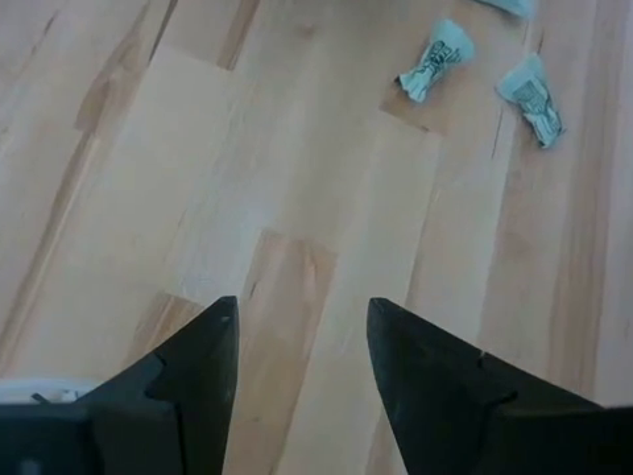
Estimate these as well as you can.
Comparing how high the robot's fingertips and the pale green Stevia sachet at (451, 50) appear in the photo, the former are lower.
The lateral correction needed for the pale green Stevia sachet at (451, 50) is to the right.
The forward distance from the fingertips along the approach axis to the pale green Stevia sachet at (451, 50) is 0.18 m.
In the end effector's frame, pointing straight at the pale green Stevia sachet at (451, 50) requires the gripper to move up.
